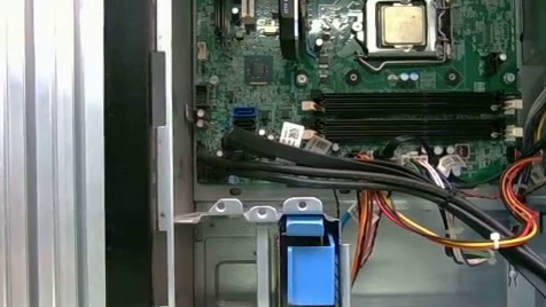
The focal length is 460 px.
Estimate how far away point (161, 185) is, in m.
0.19
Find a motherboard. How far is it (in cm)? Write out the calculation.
Location: (353, 33)
Opposite edges: (194, 49), (516, 49)
Apparent size = 516 - 194 = 322 px
Actual size ≈ 24.5 cm
Distance = focal length × actual size / apparent size = 460 × 24.5 / 322 = 35.0 cm
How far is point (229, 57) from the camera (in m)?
0.34
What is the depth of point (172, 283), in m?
0.19
